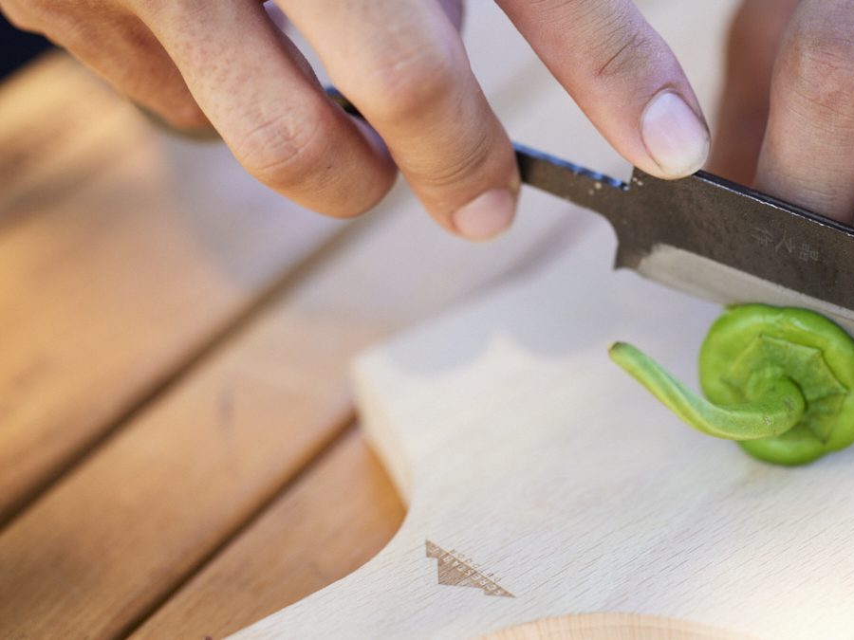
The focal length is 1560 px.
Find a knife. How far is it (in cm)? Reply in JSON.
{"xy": [767, 255], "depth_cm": 24.1}
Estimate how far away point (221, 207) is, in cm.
32.8
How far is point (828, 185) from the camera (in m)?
0.241
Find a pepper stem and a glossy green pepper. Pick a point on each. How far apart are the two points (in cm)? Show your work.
Pepper stem: at (714, 415), depth ≈ 23.2 cm
Glossy green pepper: at (773, 384), depth ≈ 24.8 cm
Gap in the image plane ≈ 1.2 cm
Depth gap = 24.8 − 23.2 = 1.6 cm
Distance = √(gap in the image plane² + depth gap²) = √(1.2² + 1.6²) = 2.0 cm
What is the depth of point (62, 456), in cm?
27.7
